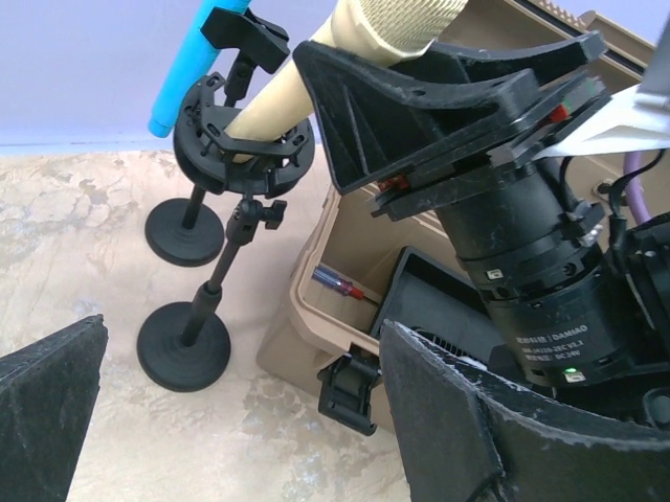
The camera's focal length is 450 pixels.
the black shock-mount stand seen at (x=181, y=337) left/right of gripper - left
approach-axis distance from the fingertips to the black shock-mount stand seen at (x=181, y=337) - 7.8 inches
